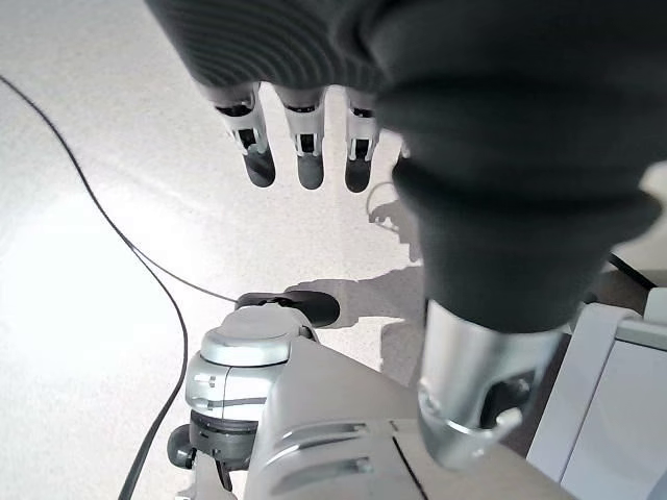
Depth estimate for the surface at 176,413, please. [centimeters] 52.5 cm from the camera.
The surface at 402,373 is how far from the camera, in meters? Depth: 0.629 m.
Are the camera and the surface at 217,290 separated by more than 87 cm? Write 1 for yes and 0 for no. 0
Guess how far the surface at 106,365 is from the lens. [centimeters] Roughly 50.4 cm.
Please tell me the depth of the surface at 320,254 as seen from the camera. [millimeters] I'd say 590 mm.
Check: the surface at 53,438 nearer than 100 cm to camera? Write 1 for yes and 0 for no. 1
